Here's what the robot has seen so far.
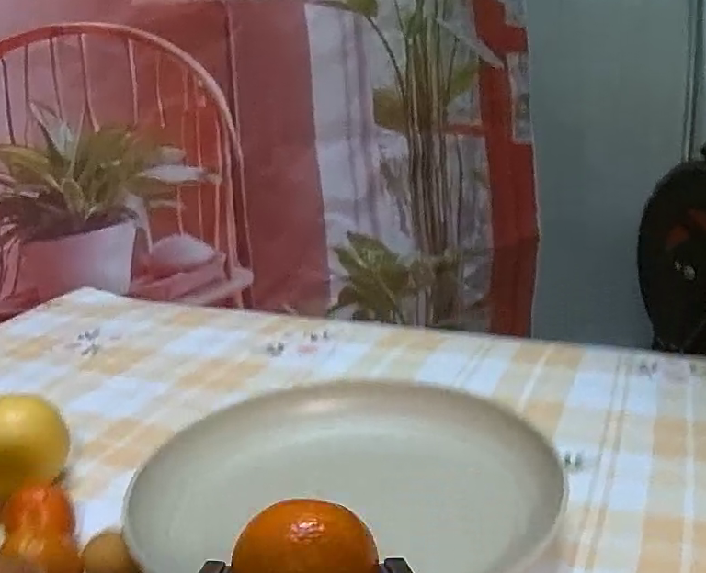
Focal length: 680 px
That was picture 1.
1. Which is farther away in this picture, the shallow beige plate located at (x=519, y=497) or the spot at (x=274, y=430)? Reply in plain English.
The spot at (x=274, y=430), I'd say.
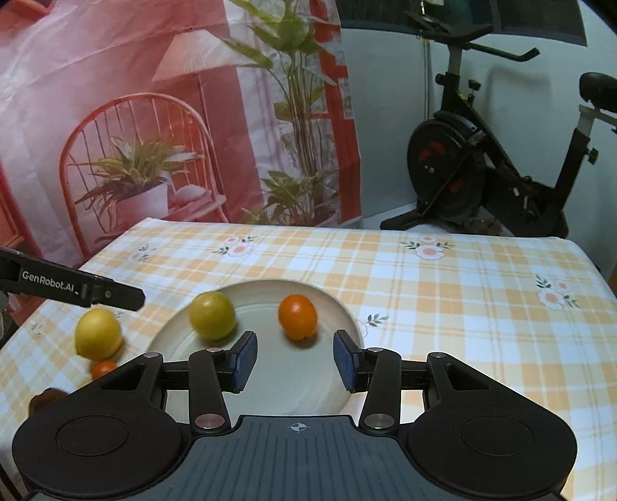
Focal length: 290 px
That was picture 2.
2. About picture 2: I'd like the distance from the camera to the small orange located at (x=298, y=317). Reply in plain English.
Approximately 244 mm.
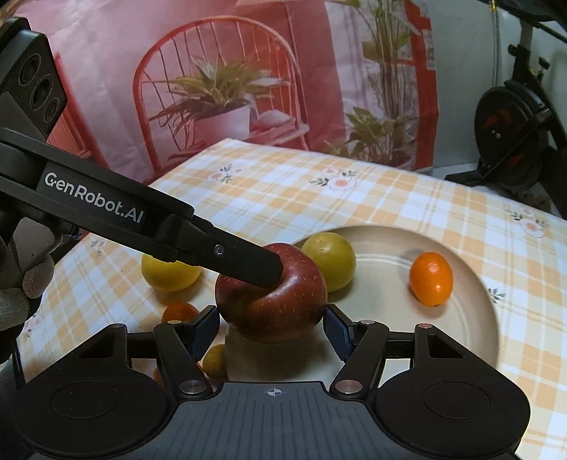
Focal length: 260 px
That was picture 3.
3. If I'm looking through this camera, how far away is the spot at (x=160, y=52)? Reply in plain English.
437 mm from the camera.
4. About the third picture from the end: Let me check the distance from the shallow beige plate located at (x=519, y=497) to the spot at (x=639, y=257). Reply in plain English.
Approximately 1343 mm.
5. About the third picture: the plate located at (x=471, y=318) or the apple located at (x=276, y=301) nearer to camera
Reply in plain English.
Closer: the apple
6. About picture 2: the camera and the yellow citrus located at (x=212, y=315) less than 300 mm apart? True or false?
True.
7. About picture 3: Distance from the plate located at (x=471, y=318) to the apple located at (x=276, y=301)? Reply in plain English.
Around 150 mm, point to point.
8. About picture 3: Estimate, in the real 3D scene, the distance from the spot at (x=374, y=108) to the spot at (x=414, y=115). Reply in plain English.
My estimate is 161 mm.
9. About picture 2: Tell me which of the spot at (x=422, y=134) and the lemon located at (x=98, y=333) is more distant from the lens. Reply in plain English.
The more distant is the spot at (x=422, y=134).
